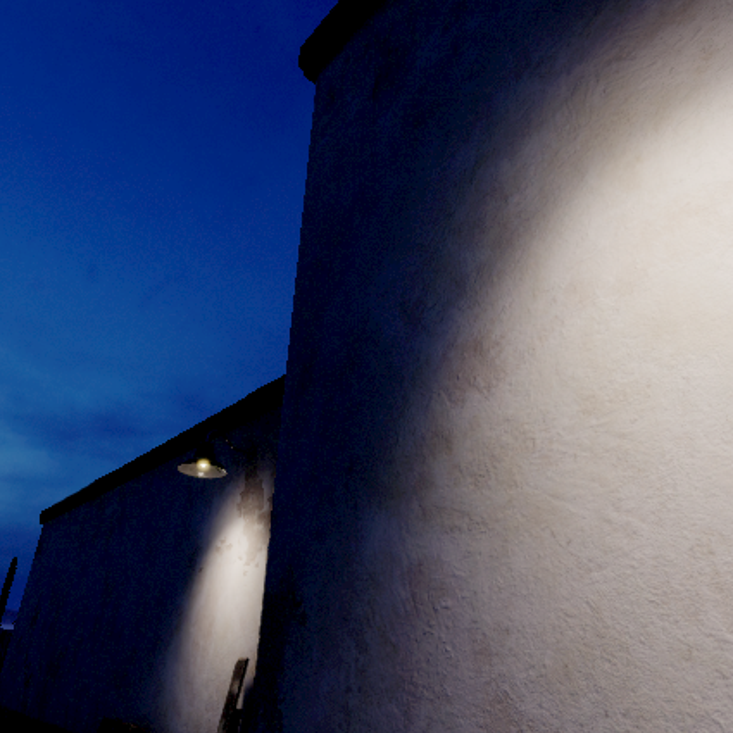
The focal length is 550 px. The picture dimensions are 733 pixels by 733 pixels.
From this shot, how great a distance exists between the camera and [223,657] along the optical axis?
4.74 meters

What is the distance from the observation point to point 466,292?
1.68 meters

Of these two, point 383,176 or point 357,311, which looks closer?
point 357,311

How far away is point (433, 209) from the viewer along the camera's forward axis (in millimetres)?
1956

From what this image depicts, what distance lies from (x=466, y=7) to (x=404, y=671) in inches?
94.2

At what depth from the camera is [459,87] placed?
82.7 inches

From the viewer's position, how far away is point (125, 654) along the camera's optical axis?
6.20 metres

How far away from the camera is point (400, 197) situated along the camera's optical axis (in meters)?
2.14

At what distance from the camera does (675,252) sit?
123 cm

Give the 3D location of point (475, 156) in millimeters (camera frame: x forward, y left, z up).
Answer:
(1885, -361, 702)

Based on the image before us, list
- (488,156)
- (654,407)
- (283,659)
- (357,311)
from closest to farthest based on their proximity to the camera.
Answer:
(654,407), (283,659), (488,156), (357,311)

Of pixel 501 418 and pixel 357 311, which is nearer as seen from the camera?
pixel 501 418

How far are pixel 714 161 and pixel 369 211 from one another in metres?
1.30

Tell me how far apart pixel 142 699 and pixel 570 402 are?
611 cm

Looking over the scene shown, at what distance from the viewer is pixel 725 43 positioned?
1.33 metres

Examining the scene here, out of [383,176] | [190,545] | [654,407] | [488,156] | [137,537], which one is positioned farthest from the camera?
[137,537]

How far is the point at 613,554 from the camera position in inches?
43.3

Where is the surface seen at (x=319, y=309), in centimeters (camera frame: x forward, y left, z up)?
(231, 20, 23)

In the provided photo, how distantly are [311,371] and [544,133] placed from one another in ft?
3.78

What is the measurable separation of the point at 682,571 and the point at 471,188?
1.29 m

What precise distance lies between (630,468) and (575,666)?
407mm

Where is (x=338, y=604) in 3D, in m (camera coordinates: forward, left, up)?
(1.62, 0.08, -0.71)

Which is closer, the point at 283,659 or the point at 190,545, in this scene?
the point at 283,659
